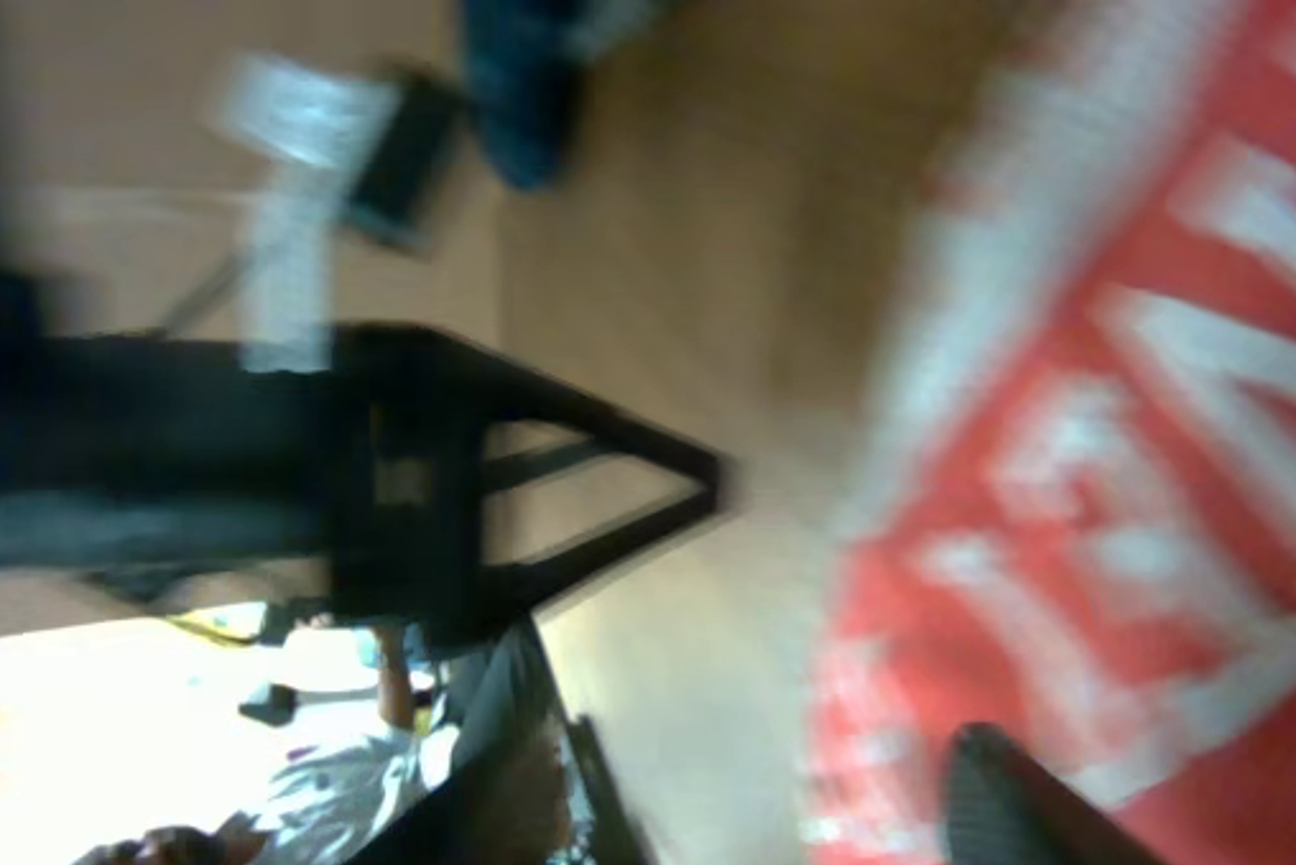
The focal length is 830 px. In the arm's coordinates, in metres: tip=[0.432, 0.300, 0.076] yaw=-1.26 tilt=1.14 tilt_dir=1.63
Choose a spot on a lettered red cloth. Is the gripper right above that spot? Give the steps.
Lettered red cloth: at (1207, 570)
Where the gripper would land: (1229, 634)
Gap right in the image ~ -0.005 m
Gap up in the image ~ 0.009 m
Image right, in the arm's axes = (cos(yaw), sin(yaw)) = (cos(-1.26), sin(-1.26)) = (0.306, -0.952)
Image up, in the arm's axes = (-sin(yaw), cos(yaw)) = (0.952, 0.306)
Move = gap right * image right + gap up * image up = -0.005 * (0.306, -0.952) + 0.009 * (0.952, 0.306) = (0.007, 0.008) m
New position = tip + move = (0.432, 0.300) + (0.007, 0.008) = (0.439, 0.308) m
Length of the move = sqrt(0.007**2 + 0.008**2) = 0.011 m
Lined up (within 0.02 m)? 0.011 < 0.02, so yes
